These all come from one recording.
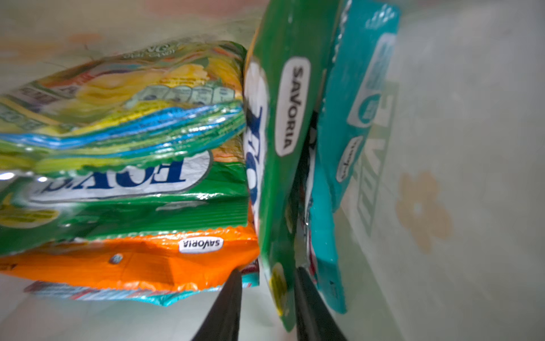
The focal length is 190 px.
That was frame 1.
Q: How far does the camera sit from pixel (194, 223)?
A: 0.092 meters
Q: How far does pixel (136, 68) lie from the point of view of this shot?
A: 0.106 meters
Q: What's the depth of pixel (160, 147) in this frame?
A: 0.074 meters
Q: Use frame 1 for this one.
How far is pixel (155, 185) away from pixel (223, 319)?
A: 0.064 meters
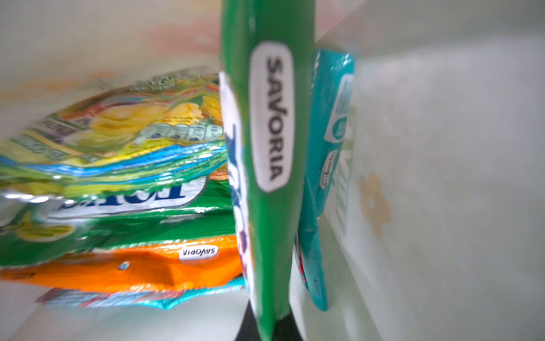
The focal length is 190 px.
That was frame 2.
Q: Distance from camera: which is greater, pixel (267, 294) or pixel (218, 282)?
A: pixel (218, 282)
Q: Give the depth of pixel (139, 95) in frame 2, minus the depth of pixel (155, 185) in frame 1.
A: 0.024 meters
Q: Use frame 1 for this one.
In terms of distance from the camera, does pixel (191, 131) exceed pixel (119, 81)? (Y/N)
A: N
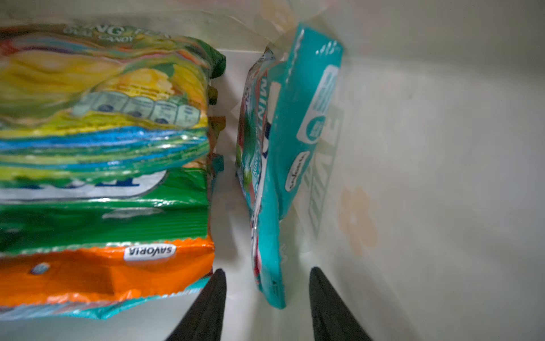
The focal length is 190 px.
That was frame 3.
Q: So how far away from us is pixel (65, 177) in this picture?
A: 0.078 meters
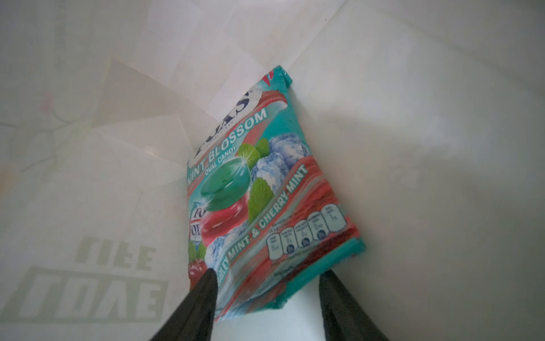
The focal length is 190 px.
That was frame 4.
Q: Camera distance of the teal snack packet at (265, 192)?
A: 0.122 meters
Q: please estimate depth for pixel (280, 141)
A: 0.125 meters
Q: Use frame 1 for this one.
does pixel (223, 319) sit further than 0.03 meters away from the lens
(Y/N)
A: Y
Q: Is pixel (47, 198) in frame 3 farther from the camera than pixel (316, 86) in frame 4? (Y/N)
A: N
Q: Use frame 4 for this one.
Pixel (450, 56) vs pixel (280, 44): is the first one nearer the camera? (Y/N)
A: Y
